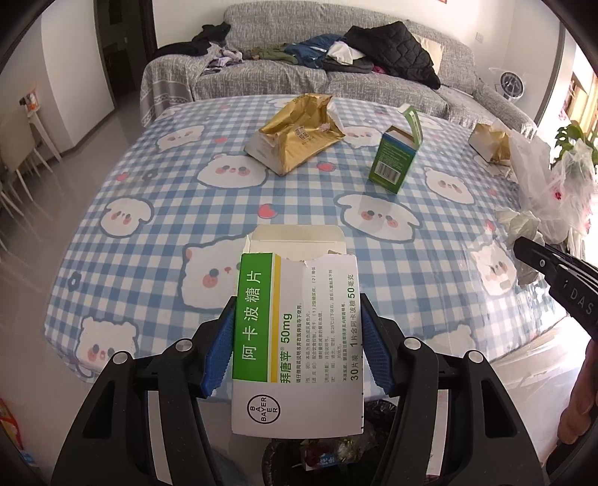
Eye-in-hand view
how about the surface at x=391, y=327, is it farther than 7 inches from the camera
No.
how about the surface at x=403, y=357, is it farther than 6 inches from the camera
No.
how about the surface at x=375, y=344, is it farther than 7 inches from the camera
No.
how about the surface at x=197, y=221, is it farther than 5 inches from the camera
Yes.
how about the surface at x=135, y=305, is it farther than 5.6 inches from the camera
Yes.
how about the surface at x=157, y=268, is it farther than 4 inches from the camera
Yes.
